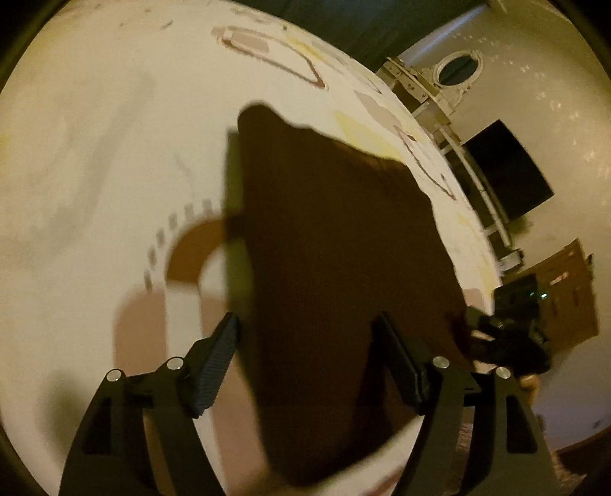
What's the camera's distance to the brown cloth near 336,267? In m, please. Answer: 0.135 m
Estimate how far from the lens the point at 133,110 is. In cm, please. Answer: 11.9 cm
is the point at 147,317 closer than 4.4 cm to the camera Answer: no
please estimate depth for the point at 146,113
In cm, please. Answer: 12.6 cm
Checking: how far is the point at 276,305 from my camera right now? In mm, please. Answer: 109 mm
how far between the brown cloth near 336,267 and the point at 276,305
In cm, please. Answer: 4.4 cm
